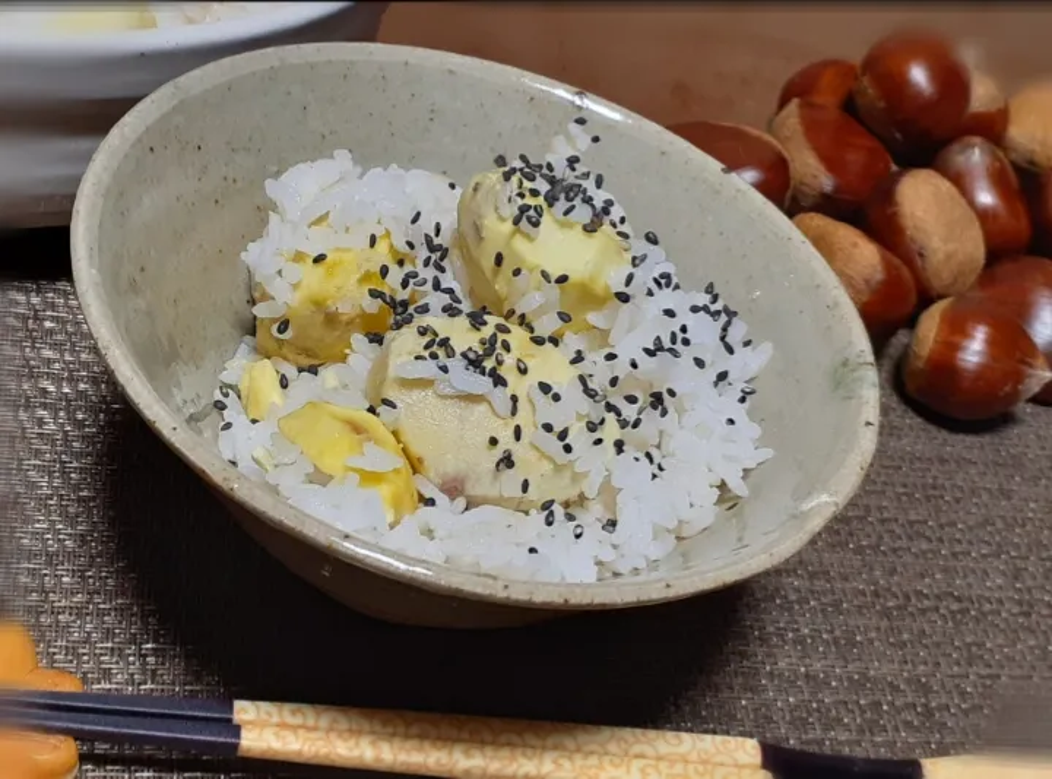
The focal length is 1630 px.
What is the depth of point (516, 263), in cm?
26.5
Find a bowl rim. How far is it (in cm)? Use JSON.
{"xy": [374, 551], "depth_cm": 21.9}
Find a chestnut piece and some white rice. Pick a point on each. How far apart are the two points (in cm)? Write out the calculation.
Chestnut piece: at (972, 361), depth: about 31.5 cm
White rice: at (618, 347), depth: about 26.8 cm
Difference in the image plane: about 7.1 cm
Depth difference = 31.5 - 26.8 = 4.7 cm
Total distance = sqrt(difference in the image plane^2 + depth difference^2) = sqrt(7.1^2 + 4.7^2) = 8.5 cm
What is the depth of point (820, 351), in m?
0.268
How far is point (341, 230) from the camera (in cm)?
27.1
